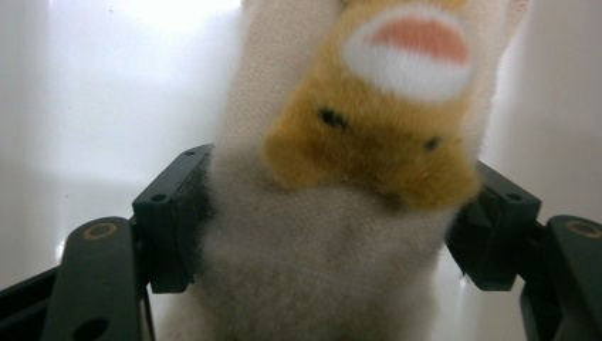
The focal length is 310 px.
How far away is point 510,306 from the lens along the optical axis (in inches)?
6.07

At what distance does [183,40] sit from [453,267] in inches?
6.02

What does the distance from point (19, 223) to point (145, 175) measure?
4.4 cm

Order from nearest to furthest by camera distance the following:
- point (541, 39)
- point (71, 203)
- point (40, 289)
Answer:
point (40, 289) → point (71, 203) → point (541, 39)

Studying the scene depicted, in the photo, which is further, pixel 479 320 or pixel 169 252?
pixel 479 320

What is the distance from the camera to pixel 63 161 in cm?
11.0

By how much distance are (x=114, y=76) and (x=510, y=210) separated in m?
0.13

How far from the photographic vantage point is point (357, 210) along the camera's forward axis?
0.07 meters

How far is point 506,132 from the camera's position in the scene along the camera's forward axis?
0.467 feet

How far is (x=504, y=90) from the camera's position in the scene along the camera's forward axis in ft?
0.46

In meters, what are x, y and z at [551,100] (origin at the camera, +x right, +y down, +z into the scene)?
(0.119, -0.034, 0.145)

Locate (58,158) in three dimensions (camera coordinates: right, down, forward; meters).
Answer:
(-0.087, -0.004, 0.109)

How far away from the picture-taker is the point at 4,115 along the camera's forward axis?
102 millimetres

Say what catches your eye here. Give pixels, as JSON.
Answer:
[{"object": "toy", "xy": [334, 235]}]

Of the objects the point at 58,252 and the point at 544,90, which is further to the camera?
the point at 544,90

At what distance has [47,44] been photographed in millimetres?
105

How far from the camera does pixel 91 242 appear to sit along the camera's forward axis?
6.5 centimetres

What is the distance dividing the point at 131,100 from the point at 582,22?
0.20 m
